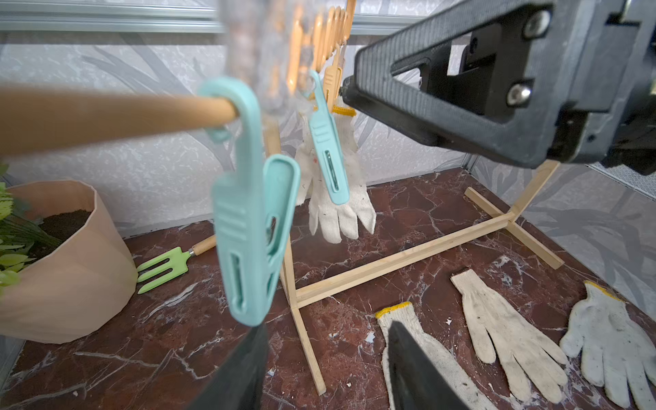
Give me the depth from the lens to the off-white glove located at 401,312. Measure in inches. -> 16.9 inches or so.
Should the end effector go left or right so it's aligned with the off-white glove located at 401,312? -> From what I can see, right.
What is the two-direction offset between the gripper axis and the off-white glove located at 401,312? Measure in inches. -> You'd move 5.5 inches to the right and 10.8 inches down.
